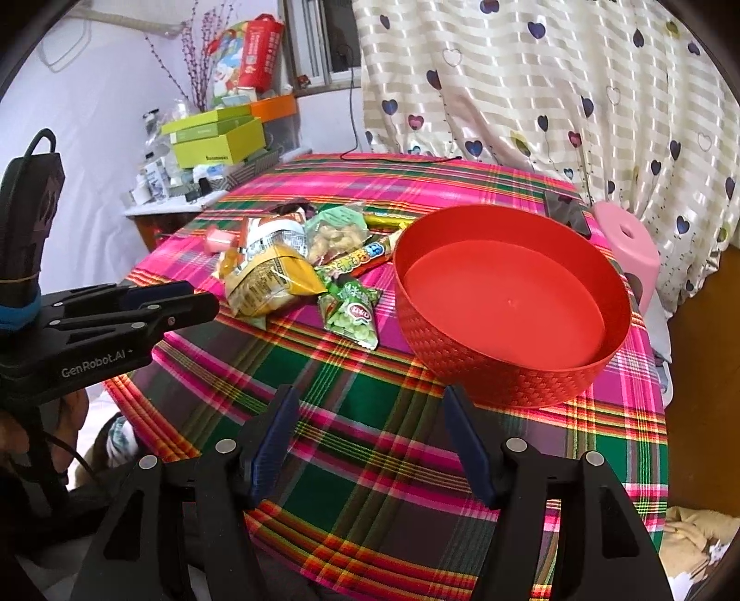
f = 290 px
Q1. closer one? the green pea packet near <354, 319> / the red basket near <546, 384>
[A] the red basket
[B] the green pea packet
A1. [A]

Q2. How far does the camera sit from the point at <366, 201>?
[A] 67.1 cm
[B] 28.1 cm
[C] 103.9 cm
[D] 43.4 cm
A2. [D]

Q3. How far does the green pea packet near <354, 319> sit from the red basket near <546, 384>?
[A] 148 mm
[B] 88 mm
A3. [A]

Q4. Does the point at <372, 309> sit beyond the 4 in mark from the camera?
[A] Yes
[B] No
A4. [A]

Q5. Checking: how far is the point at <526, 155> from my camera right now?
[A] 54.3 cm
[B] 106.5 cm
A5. [A]

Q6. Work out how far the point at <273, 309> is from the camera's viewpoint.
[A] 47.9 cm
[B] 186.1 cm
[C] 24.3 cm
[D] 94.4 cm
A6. [C]

